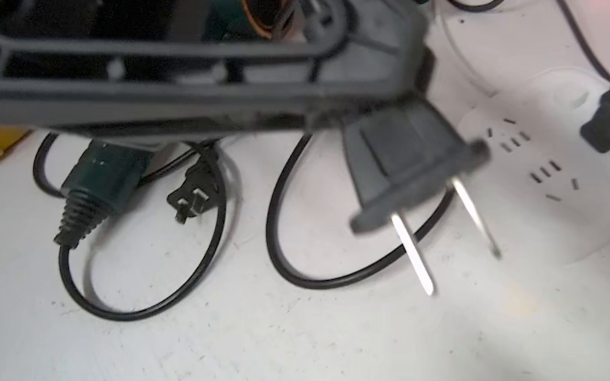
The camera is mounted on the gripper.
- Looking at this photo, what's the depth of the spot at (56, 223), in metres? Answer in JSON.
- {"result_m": 0.358}
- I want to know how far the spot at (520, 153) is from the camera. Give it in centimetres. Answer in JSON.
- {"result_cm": 21.7}
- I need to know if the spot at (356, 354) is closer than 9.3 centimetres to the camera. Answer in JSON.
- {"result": false}
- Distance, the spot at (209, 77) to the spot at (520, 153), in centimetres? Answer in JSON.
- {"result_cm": 18.5}
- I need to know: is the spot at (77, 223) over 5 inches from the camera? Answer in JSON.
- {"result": true}
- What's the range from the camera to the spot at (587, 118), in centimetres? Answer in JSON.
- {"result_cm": 21.4}
